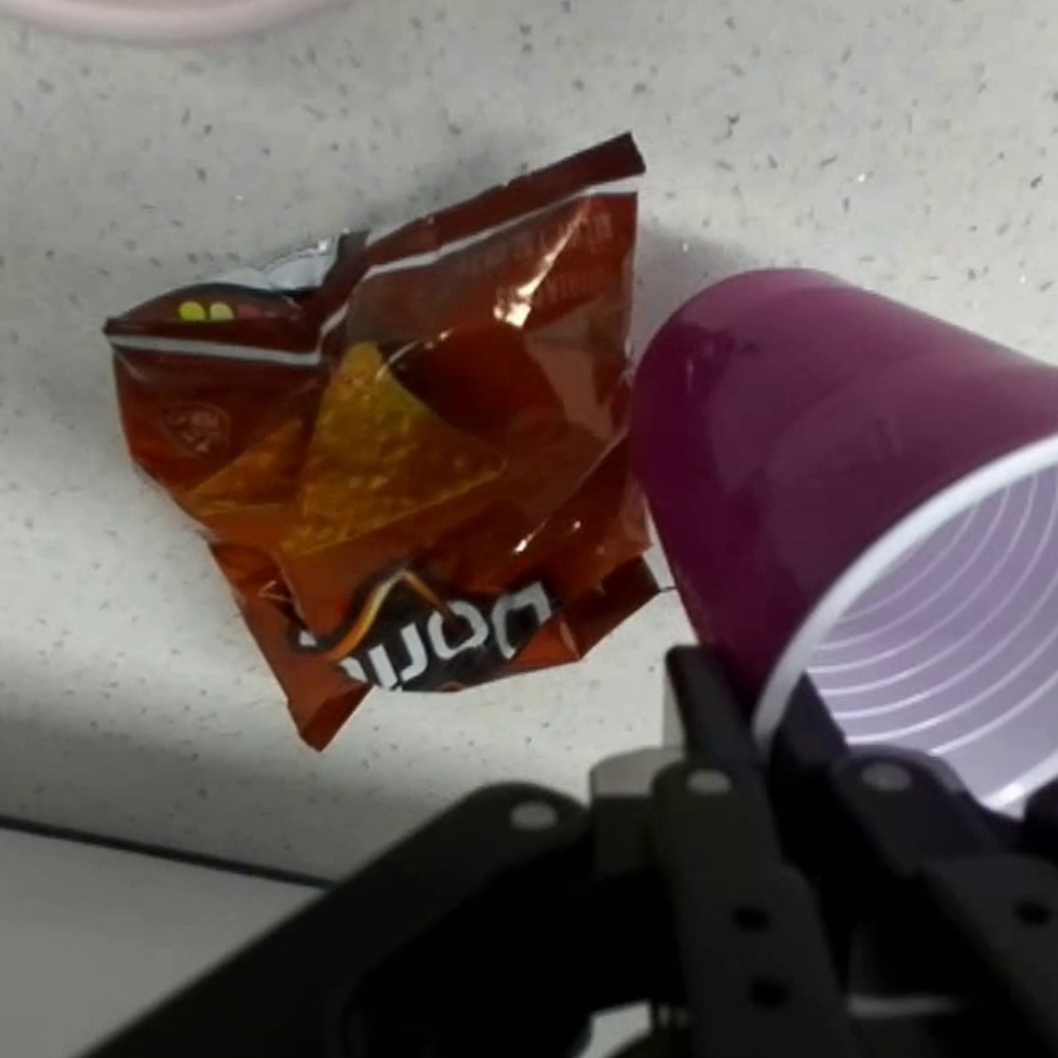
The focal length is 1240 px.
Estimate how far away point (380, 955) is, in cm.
10.0
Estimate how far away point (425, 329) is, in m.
0.24
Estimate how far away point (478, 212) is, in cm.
24.5
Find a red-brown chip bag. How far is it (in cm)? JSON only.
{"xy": [371, 386], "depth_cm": 23.7}
